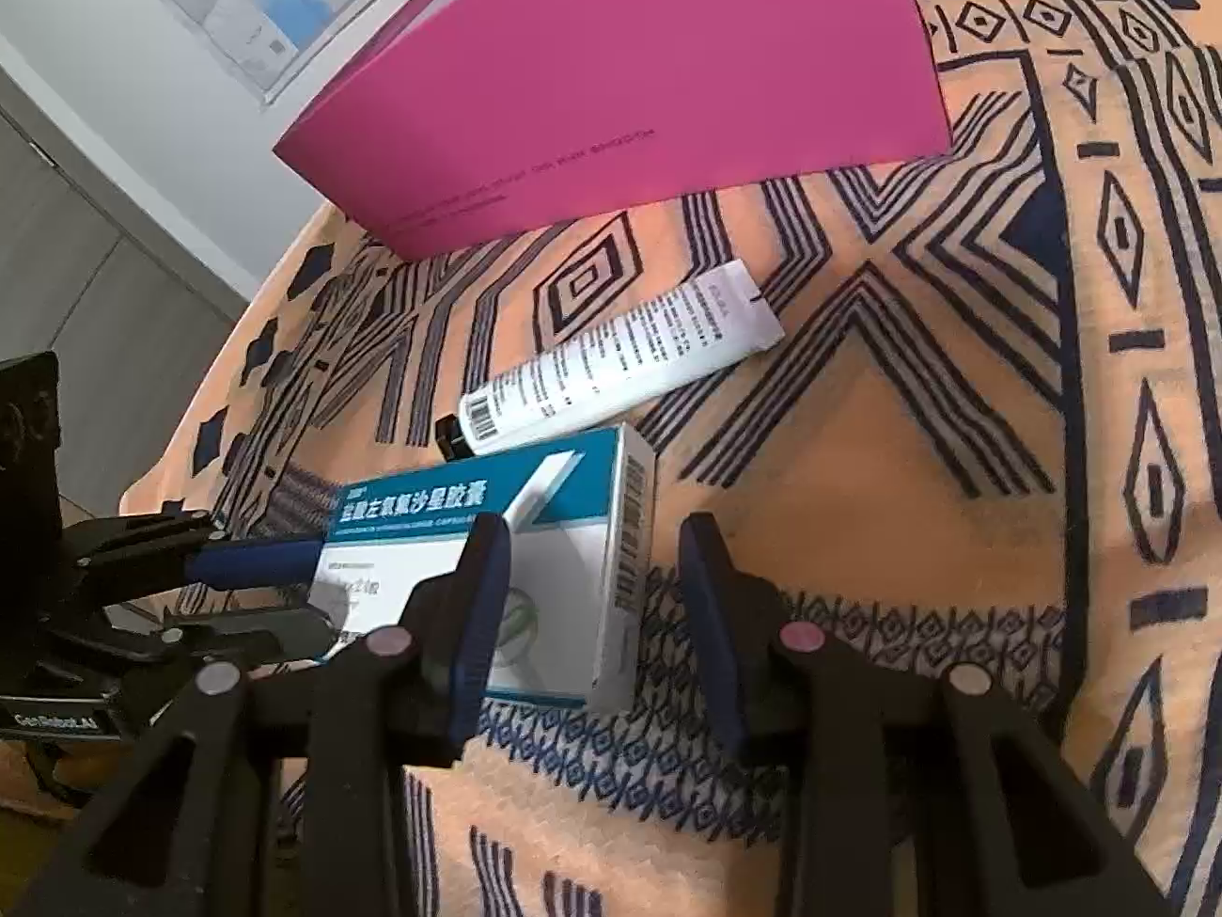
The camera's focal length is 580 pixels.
**Question:** Suppose a sheet of paper hides the photo's left half. Would most of the cloth at <1050, 428> be hidden?
**Answer:** no

**Question:** If the robot turns its camera a little to the right, does the cloth at <1050, 428> move toward the middle of the view?
**Answer:** yes

